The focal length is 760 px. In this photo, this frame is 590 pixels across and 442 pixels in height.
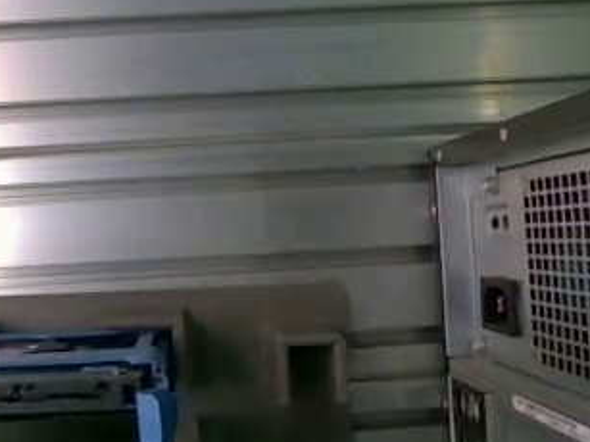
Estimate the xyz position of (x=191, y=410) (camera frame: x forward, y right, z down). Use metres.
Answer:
(0.358, -0.050, 0.090)

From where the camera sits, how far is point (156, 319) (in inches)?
13.79

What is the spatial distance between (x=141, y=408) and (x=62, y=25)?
0.23 m

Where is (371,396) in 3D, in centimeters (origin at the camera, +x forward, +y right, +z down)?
(37.7, 3.6, 8.5)

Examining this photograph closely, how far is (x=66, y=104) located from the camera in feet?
1.18

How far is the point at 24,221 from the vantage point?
1.159 feet

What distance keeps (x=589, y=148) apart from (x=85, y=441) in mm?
182

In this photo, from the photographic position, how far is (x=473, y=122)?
1.280ft

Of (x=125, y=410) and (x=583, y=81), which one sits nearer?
(x=125, y=410)

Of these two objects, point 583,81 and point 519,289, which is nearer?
point 519,289

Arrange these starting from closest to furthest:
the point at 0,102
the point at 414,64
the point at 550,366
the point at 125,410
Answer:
the point at 125,410 → the point at 550,366 → the point at 0,102 → the point at 414,64

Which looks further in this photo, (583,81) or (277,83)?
(583,81)

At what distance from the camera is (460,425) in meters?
0.36

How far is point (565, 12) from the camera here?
15.73 inches

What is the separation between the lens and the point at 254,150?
1.221 feet

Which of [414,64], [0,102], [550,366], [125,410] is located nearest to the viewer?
[125,410]

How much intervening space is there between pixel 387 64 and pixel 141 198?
0.453 feet

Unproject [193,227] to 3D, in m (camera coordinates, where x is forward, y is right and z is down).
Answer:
(0.366, -0.050, 0.003)

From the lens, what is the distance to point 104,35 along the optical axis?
1.188 ft

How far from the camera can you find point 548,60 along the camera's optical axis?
15.64 inches

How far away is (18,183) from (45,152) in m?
0.02

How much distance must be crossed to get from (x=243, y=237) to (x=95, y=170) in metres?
0.08

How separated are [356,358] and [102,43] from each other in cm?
19.7
